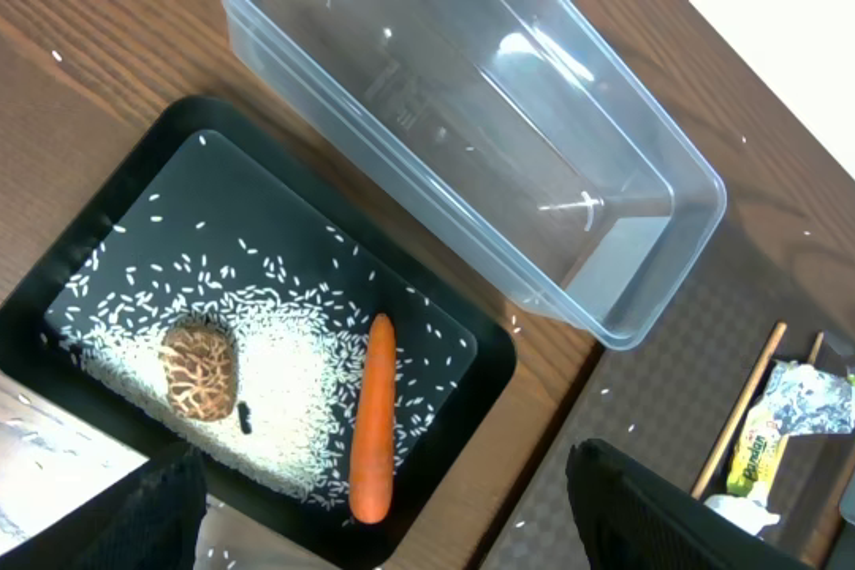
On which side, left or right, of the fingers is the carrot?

left

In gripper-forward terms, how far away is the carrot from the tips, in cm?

~18.7cm

